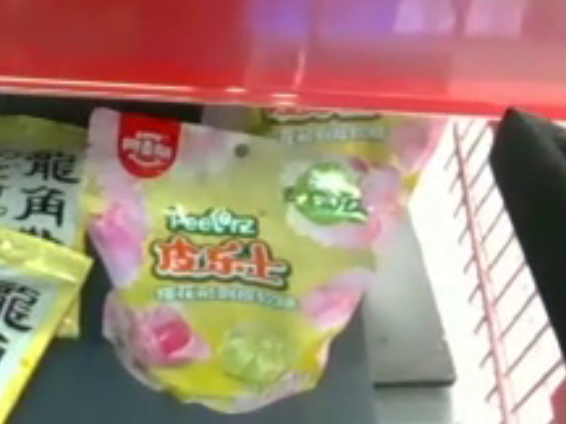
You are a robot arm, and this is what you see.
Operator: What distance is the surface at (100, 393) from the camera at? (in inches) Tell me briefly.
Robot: 23 in from the camera.
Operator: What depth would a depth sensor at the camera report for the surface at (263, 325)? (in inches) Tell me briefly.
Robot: Roughly 21 in from the viewpoint.
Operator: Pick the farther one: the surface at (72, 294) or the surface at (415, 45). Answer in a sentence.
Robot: The surface at (72, 294), it's more distant.
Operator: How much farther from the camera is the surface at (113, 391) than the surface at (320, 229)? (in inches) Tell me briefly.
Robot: Around 3 in, I think.
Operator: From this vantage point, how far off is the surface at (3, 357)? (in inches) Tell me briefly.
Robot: 22 in from the camera.
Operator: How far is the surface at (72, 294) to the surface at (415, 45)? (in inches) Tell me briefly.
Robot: About 17 in.
